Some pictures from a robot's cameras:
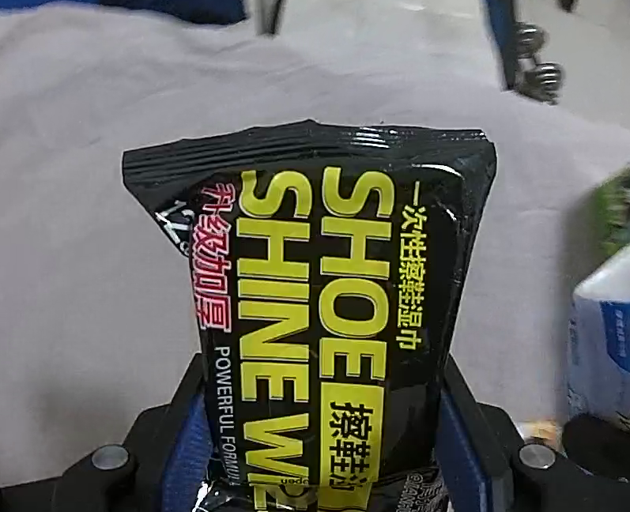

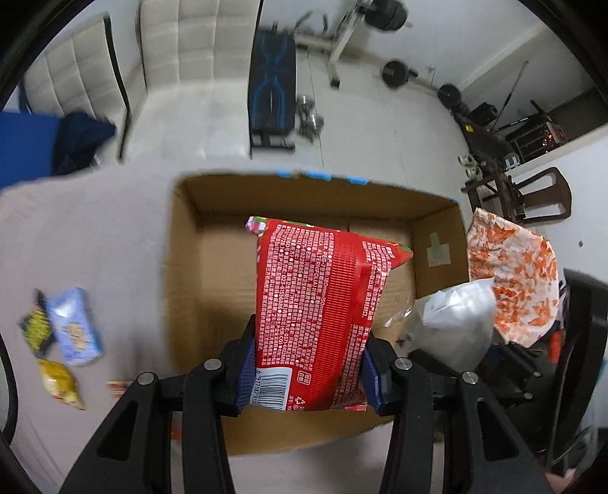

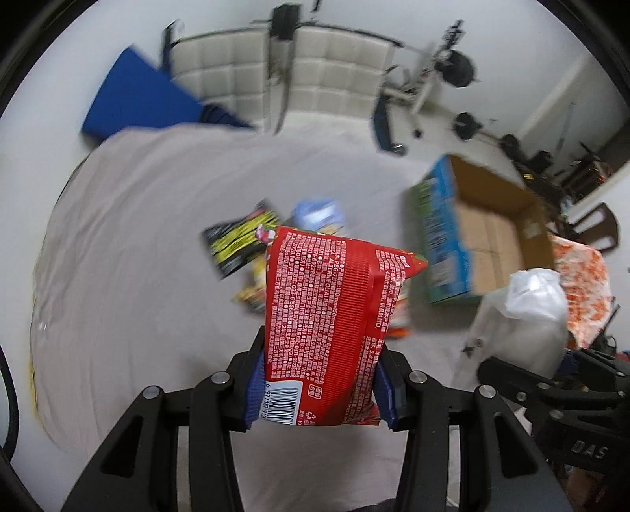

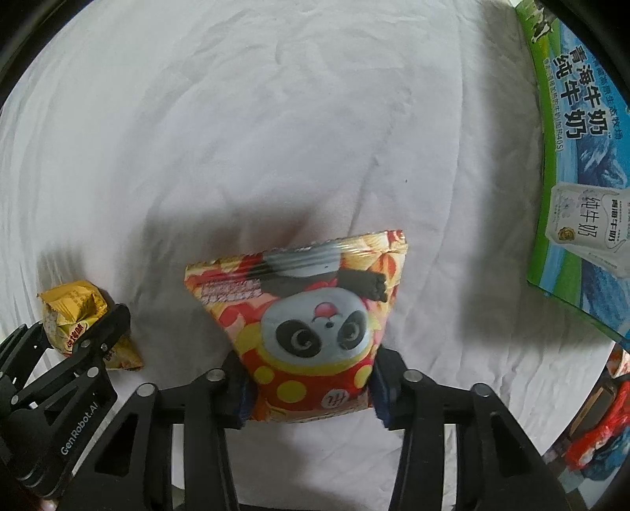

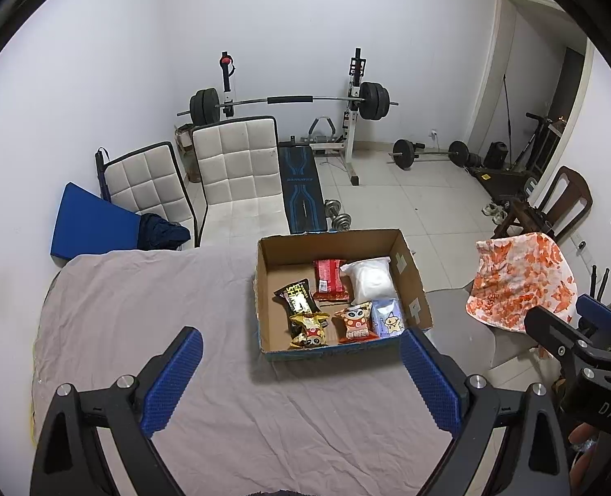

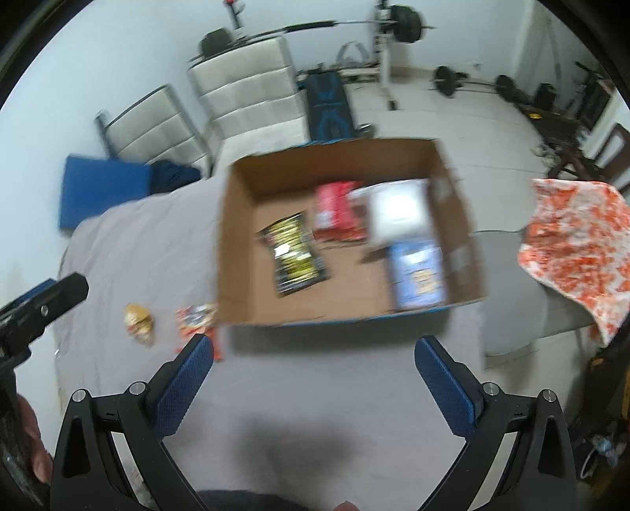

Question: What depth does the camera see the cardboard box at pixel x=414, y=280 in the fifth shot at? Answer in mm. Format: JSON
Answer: {"estimate_mm": 510}

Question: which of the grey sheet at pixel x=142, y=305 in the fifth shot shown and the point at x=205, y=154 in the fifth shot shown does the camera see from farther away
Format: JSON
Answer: {"estimate": "point at x=205, y=154 in the fifth shot shown"}

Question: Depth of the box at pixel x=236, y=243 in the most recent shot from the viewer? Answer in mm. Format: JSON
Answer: {"estimate_mm": 355}

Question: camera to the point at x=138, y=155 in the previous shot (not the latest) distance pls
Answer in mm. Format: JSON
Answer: {"estimate_mm": 879}

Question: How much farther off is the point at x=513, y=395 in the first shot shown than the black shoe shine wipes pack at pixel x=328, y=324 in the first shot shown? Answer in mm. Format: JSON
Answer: {"estimate_mm": 225}

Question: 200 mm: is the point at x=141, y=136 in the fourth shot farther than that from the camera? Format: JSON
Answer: {"estimate": false}

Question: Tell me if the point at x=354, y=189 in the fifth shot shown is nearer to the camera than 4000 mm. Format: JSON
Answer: {"estimate": true}

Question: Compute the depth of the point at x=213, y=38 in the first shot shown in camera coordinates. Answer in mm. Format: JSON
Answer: {"estimate_mm": 377}

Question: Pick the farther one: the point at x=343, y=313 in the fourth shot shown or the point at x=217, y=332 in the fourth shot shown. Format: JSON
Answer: {"estimate": "point at x=217, y=332 in the fourth shot shown"}

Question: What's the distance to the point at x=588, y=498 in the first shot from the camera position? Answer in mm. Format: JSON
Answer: {"estimate_mm": 64}

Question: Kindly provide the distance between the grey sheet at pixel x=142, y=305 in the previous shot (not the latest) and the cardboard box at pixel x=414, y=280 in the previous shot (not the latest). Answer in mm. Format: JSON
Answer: {"estimate_mm": 664}

